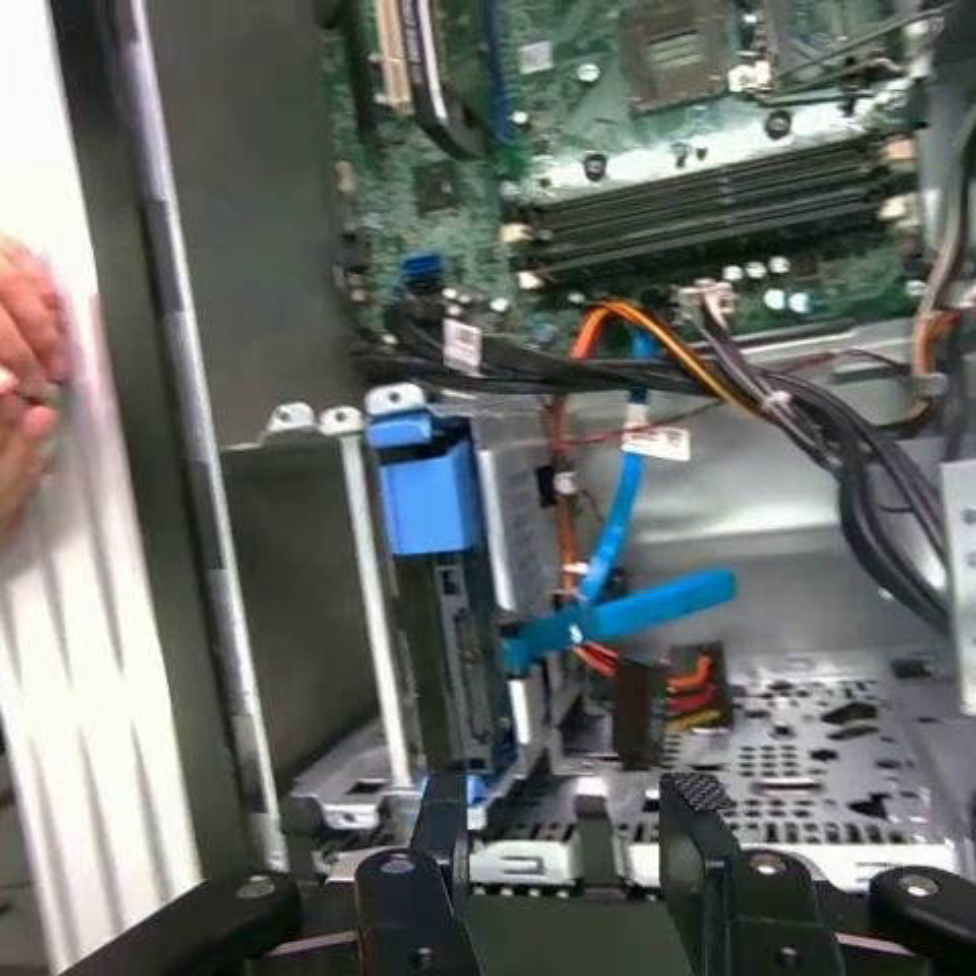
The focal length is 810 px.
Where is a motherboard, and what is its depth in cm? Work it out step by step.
Pixel: (545, 157)
Edges: (336, 175), (911, 175)
Apparent size = 911 − 336 = 575 px
True size ≈ 24.5 cm
Distance = focal length × true size / apparent size = 810 × 24.5 / 575 = 34.5 cm
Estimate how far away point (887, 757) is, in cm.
26.6
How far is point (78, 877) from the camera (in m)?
0.49
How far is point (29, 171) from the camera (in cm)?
45.1
